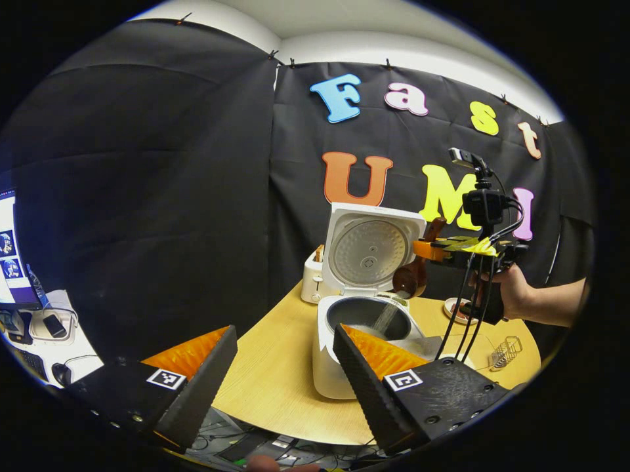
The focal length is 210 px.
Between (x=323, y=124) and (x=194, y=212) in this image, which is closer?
(x=194, y=212)

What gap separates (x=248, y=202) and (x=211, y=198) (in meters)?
0.172

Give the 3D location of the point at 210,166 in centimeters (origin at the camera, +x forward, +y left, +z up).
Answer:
(63.1, 35.8, 28.2)

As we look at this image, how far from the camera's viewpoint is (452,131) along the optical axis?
694 millimetres

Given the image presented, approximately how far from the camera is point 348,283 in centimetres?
49.0

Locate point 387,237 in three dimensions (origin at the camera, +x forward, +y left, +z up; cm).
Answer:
(43.6, -15.8, -0.4)

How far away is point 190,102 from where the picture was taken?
0.473 meters

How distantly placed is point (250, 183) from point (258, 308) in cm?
67.6

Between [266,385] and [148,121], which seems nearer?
[266,385]

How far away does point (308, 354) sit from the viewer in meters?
0.402

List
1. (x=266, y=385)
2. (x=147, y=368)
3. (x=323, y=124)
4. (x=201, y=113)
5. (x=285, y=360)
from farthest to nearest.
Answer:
(x=323, y=124) > (x=201, y=113) > (x=285, y=360) > (x=266, y=385) > (x=147, y=368)

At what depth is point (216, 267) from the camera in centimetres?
73.6

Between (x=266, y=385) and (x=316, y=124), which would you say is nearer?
(x=266, y=385)

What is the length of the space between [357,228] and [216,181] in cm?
54.1

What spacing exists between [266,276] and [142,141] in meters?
0.837

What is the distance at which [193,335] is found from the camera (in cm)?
66.9

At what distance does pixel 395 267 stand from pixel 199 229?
63.1cm

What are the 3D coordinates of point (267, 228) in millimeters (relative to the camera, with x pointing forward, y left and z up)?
(934, 216, 39)

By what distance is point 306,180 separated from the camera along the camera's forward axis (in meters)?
0.890

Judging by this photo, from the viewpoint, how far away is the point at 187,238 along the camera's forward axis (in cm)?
61.5

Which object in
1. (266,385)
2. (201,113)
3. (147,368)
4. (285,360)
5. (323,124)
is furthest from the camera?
(323,124)

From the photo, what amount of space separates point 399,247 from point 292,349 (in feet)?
1.183

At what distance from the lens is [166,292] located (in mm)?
565
